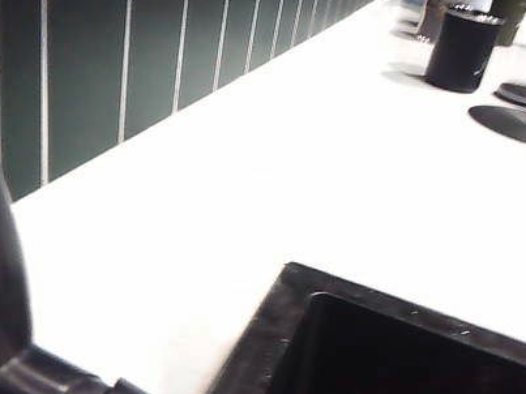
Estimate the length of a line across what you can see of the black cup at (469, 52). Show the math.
Real span ≈ 7.6 cm
Opposite edges: (436, 41), (489, 59)
Span in pixels = sqrt((489 - 436)^2 + (59 - 41)^2) = 56 px
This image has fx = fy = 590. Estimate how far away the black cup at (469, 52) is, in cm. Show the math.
Depth = focal length * real span / span in pixels = 590 * 7.6 / 56 = 80.1 cm
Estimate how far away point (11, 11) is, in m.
0.27
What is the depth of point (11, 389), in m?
0.15
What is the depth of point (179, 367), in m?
0.30
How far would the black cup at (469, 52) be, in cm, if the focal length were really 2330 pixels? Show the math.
Depth = focal length * real span / span in pixels = 2330 * 7.6 / 56 = 316.2 cm
